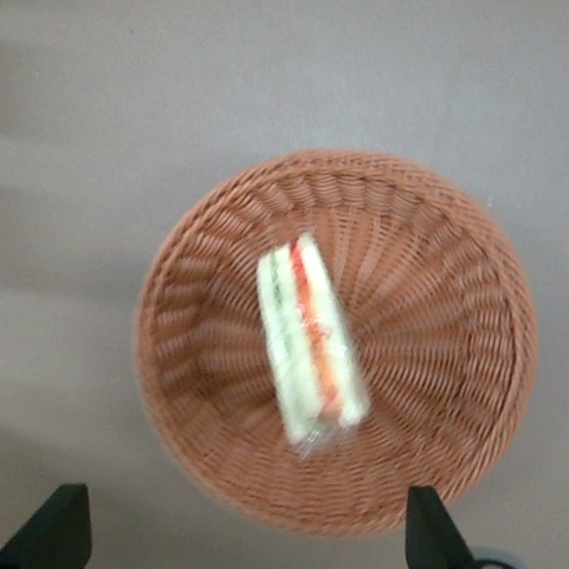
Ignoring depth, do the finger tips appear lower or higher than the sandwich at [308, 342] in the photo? lower
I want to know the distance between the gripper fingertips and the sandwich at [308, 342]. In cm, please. approx. 18.9 centimetres
